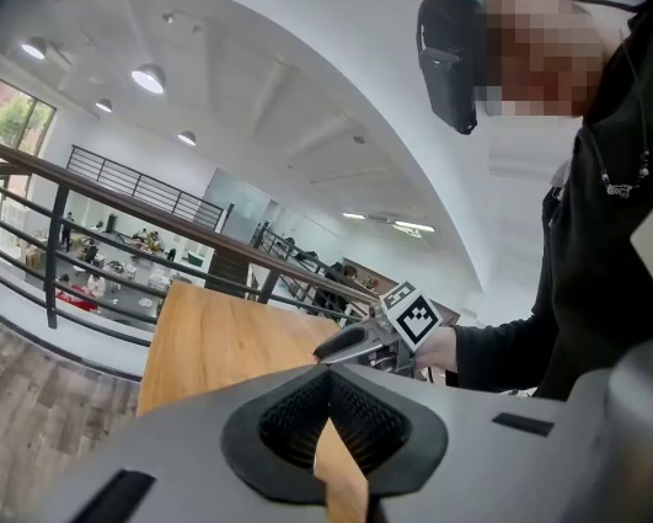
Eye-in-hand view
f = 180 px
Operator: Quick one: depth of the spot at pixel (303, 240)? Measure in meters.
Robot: 5.861
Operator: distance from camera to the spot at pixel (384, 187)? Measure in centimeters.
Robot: 376.4
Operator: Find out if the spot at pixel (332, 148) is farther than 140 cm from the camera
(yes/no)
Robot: yes
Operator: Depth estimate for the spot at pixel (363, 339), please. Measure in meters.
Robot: 0.283
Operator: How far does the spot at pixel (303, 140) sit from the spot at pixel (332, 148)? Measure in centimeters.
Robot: 76.1
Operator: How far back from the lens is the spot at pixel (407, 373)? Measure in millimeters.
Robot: 219
